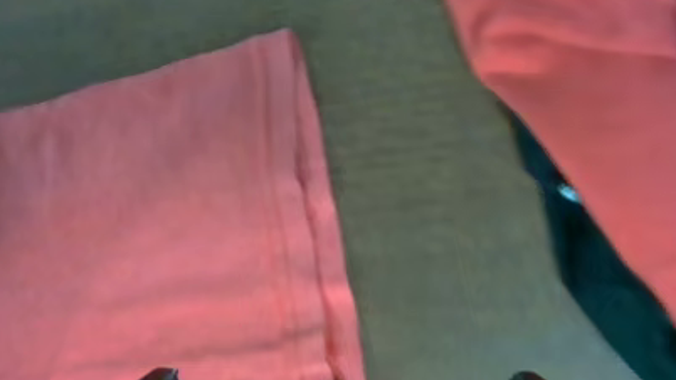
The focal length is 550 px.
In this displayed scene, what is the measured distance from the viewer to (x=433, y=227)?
0.232 meters

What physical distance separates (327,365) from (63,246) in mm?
140

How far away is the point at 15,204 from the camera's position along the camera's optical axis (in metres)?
0.270

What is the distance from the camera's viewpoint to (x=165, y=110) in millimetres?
263

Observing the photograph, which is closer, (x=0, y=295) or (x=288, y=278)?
(x=288, y=278)

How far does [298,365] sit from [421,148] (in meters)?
0.108

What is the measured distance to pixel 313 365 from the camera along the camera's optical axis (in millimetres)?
232

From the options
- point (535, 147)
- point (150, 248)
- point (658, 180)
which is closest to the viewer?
point (658, 180)

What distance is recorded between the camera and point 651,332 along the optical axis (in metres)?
0.199

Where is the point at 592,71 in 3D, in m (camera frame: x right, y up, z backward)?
(0.099, 0.046, -0.210)

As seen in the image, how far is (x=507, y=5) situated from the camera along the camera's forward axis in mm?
227

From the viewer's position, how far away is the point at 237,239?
0.246m

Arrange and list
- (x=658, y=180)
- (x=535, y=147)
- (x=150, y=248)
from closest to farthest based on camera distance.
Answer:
(x=658, y=180)
(x=535, y=147)
(x=150, y=248)

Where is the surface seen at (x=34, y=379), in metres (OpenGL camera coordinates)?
(-0.143, -0.089, -0.254)

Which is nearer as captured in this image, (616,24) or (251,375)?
(616,24)

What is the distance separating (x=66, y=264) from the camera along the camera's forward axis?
0.854ft

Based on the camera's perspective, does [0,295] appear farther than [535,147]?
Yes

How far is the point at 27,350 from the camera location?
0.843 feet

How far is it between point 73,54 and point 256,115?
0.105 meters

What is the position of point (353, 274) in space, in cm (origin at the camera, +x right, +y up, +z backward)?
(0.7, -3.7, -23.5)

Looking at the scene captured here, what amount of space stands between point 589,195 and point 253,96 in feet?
0.494

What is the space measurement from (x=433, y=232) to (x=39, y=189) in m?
0.192

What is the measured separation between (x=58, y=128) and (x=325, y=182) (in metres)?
0.139
